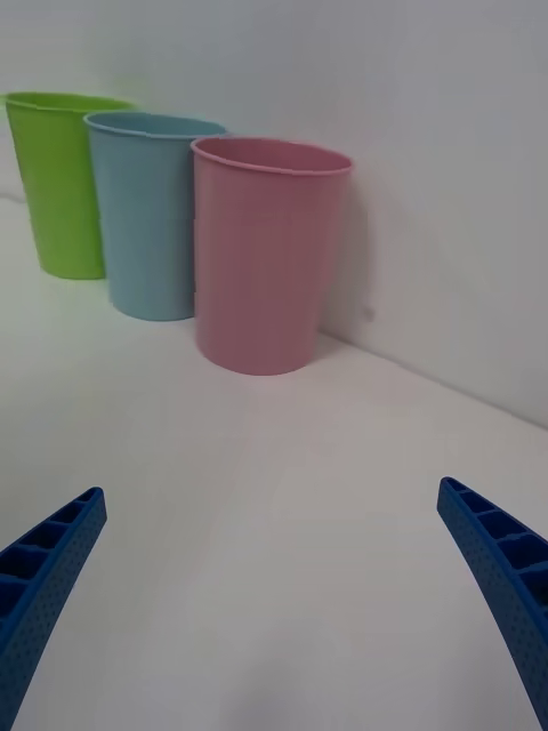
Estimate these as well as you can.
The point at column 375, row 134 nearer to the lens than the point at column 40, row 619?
no
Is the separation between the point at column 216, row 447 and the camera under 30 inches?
yes
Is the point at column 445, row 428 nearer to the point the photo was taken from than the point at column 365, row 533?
no
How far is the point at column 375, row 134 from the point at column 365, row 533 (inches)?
15.6
